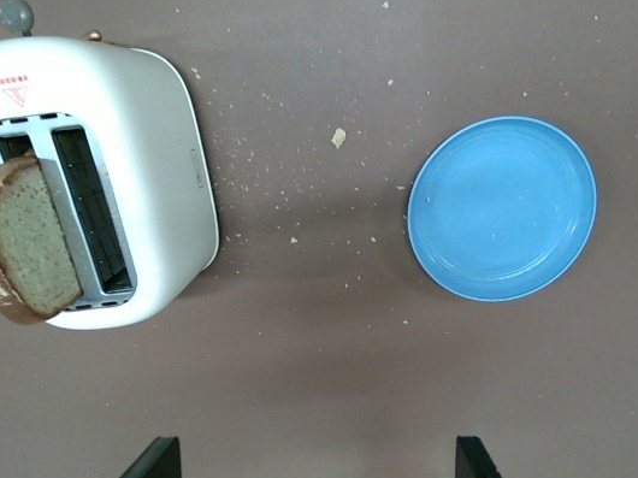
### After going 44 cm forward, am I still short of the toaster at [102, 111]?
nope

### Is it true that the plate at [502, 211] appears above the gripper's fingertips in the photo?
Yep.

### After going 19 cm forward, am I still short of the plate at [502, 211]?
yep

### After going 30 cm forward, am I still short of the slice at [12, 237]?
nope

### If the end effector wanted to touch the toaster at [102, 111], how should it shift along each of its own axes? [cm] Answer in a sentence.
It's 16.4 cm left, 15.9 cm up and 17.6 cm forward in the gripper's frame.

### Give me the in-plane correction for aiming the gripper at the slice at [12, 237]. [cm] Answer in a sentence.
Translate 21.1 cm left and 7.1 cm up.

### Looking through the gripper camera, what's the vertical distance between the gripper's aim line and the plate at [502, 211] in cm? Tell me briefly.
Approximately 9.6 cm up.

